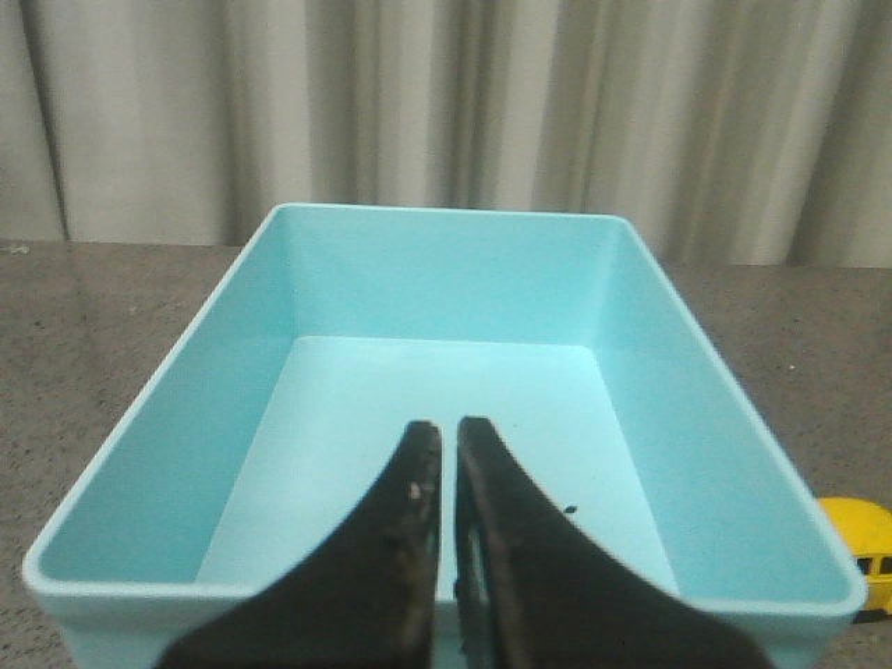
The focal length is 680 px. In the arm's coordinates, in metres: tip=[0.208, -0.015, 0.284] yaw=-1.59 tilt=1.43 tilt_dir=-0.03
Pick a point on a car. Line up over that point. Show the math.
Car: pixel (863, 541)
Where the gripper would land: below the picture
Gap right in the picture ≈ 0.201 m
Gap up in the picture ≈ 0.133 m
Picture right, in the arm's axes = (cos(yaw), sin(yaw)) = (cos(-1.59), sin(-1.59)) = (-0.019, -1.000)
Picture up, in the arm's axes = (-sin(yaw), cos(yaw)) = (1.000, -0.019)
Move = gap right * picture right + gap up * picture up = 0.201 * (-0.019, -1.000) + 0.133 * (1.000, -0.019) = (0.129, -0.204) m
Goal = tip + move = (0.208, -0.015) + (0.129, -0.204) = (0.337, -0.219) m
Distance to move = sqrt(0.129^2 + (-0.204)^2) = 0.241 m
Lined up before moving (within 0.02 m)? 0.241 >= 0.02, so no
